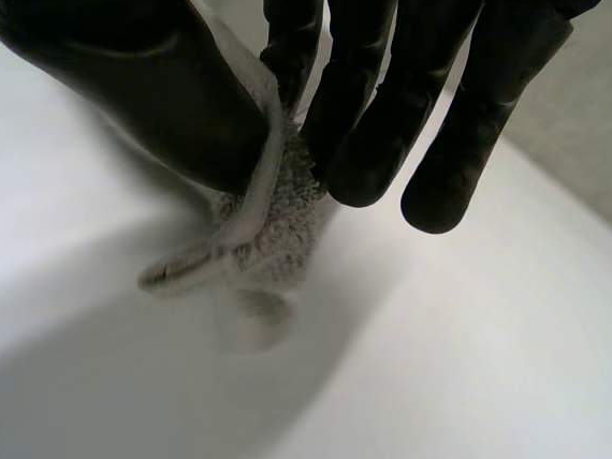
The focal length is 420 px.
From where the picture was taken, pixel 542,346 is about 34.7cm away.
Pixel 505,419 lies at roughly 29.0cm from the camera.
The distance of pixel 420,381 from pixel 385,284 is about 7.1cm.
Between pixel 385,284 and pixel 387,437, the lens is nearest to pixel 387,437.
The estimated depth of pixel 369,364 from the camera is 26.9cm.
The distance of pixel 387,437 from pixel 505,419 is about 10.1cm.
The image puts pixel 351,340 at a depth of 27.3cm.
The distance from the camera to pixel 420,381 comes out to 27.8cm.
